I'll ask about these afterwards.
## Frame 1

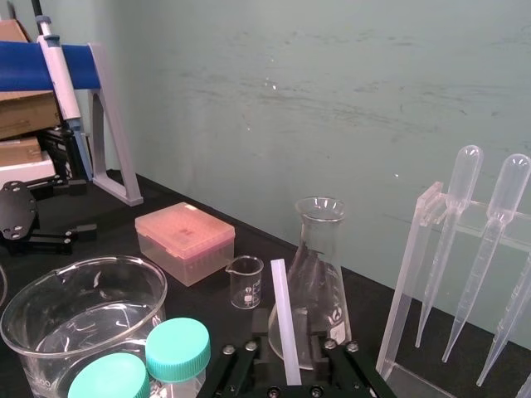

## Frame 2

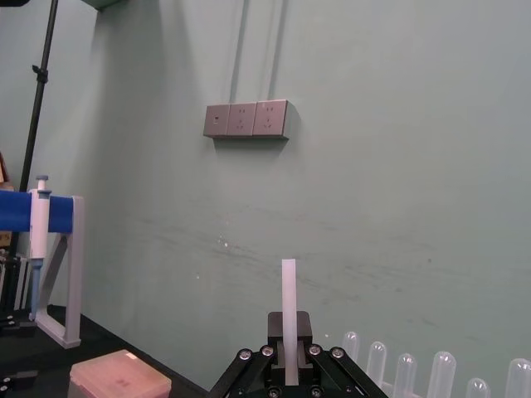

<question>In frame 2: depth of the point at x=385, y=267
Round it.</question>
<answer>66 cm</answer>
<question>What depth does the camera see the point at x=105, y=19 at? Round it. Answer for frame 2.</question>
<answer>136 cm</answer>
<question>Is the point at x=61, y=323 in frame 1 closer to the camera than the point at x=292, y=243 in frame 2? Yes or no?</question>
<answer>yes</answer>
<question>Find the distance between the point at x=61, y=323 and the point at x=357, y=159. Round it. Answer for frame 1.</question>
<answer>59 cm</answer>
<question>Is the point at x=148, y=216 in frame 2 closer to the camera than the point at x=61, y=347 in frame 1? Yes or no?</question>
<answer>no</answer>
